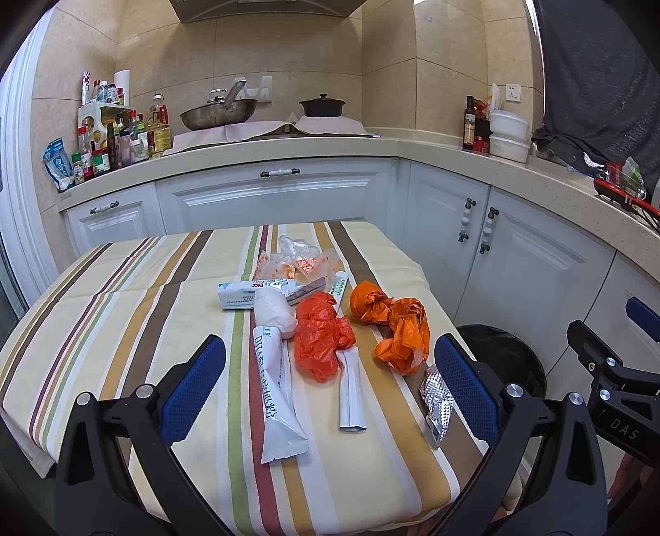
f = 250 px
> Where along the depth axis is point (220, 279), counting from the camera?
Looks like 350 millimeters.
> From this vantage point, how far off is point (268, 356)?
About 198 millimeters.
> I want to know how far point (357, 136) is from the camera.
Point (357, 136) sits about 753 millimeters away.
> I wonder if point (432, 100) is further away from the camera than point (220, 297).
yes
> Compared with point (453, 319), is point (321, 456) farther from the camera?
no
